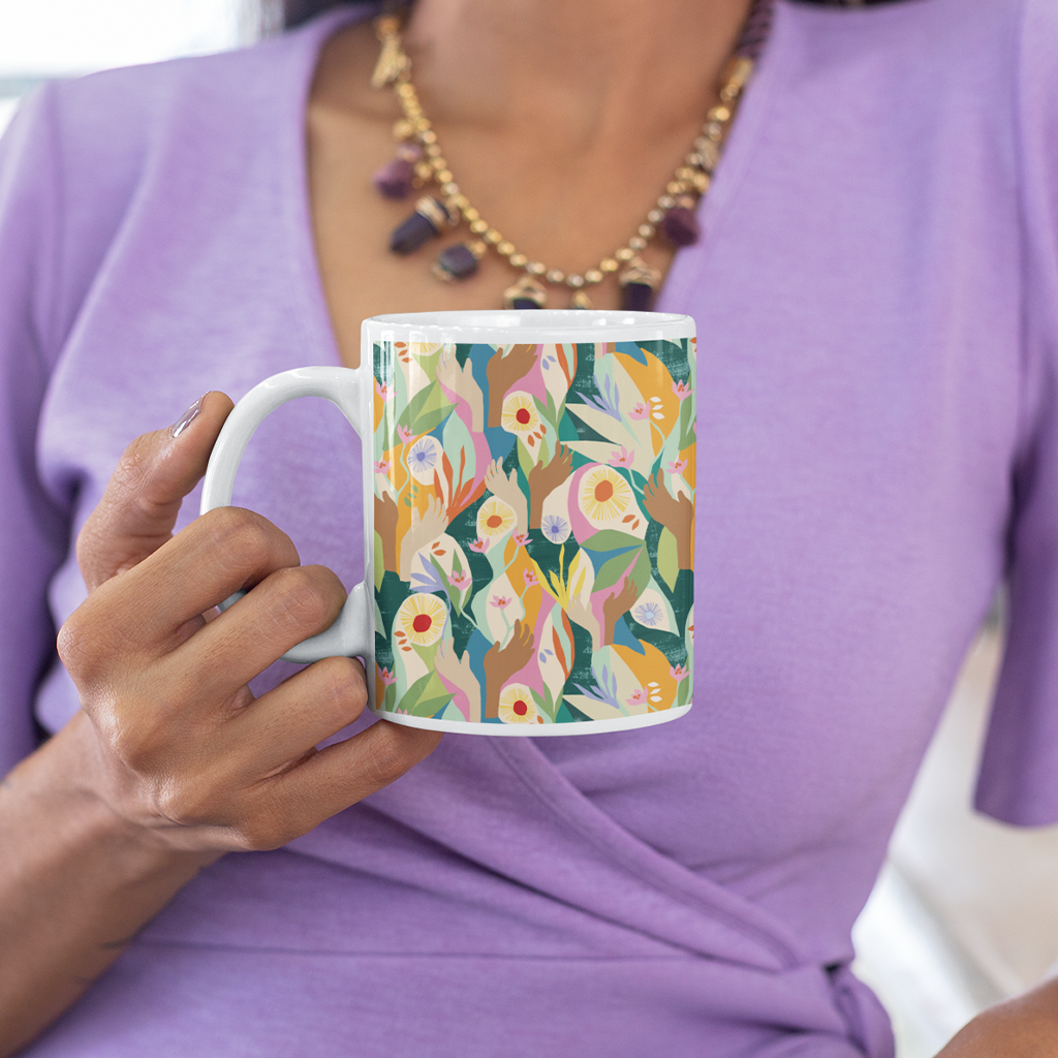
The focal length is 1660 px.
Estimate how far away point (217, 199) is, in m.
0.556
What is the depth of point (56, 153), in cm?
55.6
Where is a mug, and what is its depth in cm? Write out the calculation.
Location: (511, 517)
Edge pixels: (447, 313), (583, 733)
Size in pixels = sqrt((583 - 447)**2 + (733 - 313)**2) = 441 px
True size ~ 9.8 cm
Depth = focal length * true size / size in pixels = 1660 * 9.8 / 441 = 36.9 cm
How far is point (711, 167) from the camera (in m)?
0.563
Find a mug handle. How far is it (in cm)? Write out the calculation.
Location: (227, 464)
Edge pixels: (275, 375), (370, 689)
Size in pixels = sqrt((370 - 275)**2 + (689 - 375)**2) = 328 px
True size ~ 7.7 cm
Depth = focal length * true size / size in pixels = 1660 * 7.7 / 328 = 39.0 cm
